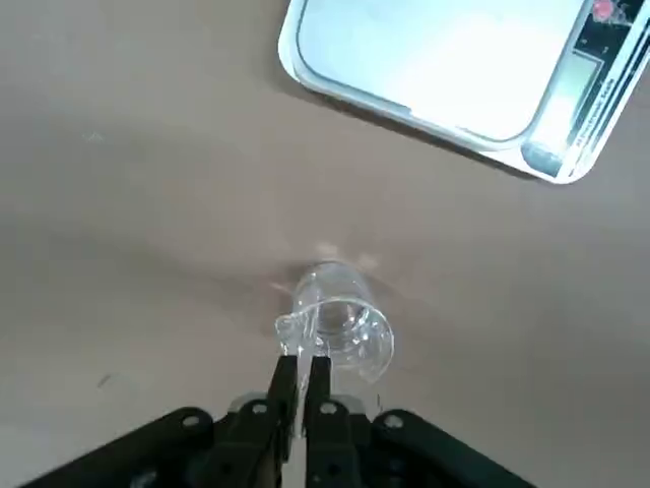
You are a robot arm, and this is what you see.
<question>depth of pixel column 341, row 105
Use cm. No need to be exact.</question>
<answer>About 25 cm.</answer>
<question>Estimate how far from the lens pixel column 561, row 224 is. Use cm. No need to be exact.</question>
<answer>About 27 cm.</answer>
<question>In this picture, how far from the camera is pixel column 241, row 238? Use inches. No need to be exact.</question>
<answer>About 10 in.</answer>
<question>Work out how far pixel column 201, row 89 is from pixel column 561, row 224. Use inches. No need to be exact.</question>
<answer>About 10 in.</answer>
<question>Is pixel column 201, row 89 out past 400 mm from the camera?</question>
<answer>Nope.</answer>
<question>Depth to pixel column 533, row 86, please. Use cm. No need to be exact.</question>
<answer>About 21 cm.</answer>
